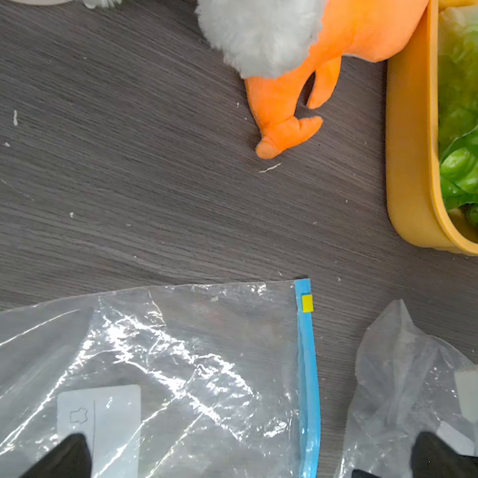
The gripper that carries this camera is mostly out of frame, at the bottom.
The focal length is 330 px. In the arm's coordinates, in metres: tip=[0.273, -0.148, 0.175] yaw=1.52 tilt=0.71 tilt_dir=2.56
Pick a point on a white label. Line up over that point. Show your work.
White label: pixel (98, 413)
Going straight down, the gripper lands at: (156, 368)
Offset right in the picture ~ -0.038 m
Offset up in the picture ~ -0.026 m
Picture right, in the arm's axes = (cos(yaw), sin(yaw)) = (cos(1.52), sin(1.52)) = (0.051, 0.999)
Picture up, in the arm's axes = (-sin(yaw), cos(yaw)) = (-0.999, 0.051)
Move = offset right * picture right + offset up * picture up = -0.038 * (0.051, 0.999) + (-0.026) * (-0.999, 0.051) = (0.024, -0.039) m
Target = tip + move = (0.273, -0.148) + (0.024, -0.039) = (0.297, -0.187) m
Length of the move = sqrt(0.024**2 + (-0.039)**2) = 0.046 m
Lined up to begin with (within 0.02 m)? 0.046 >= 0.02, so no
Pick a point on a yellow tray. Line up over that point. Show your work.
Yellow tray: pixel (436, 229)
Going straight down, the gripper lands at: (156, 368)
Offset right in the picture ~ 0.213 m
Offset up in the picture ~ 0.099 m
Picture right, in the arm's axes = (cos(yaw), sin(yaw)) = (cos(1.52), sin(1.52)) = (0.051, 0.999)
Picture up, in the arm's axes = (-sin(yaw), cos(yaw)) = (-0.999, 0.051)
Move = offset right * picture right + offset up * picture up = 0.213 * (0.051, 0.999) + 0.099 * (-0.999, 0.051) = (-0.088, 0.218) m
Target = tip + move = (0.273, -0.148) + (-0.088, 0.218) = (0.185, 0.070) m
Length of the move = sqrt((-0.088)**2 + 0.218**2) = 0.235 m
Lined up to begin with (within 0.02 m)? 0.235 >= 0.02, so no
